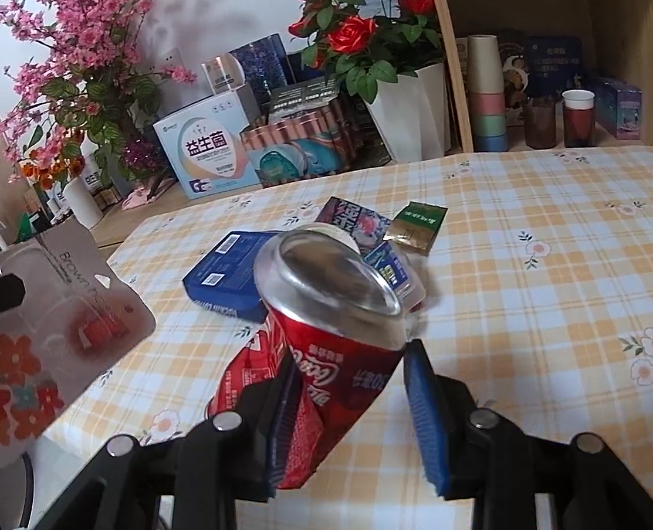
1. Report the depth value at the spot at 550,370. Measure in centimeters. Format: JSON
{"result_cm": 24.5}
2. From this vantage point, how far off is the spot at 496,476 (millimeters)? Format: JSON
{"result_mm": 55}
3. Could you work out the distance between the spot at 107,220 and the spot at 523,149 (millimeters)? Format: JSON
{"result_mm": 1316}
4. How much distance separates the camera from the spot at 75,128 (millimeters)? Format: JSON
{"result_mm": 990}
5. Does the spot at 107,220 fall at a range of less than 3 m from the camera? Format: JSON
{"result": true}
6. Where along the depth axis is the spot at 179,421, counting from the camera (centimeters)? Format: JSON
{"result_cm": 32.2}
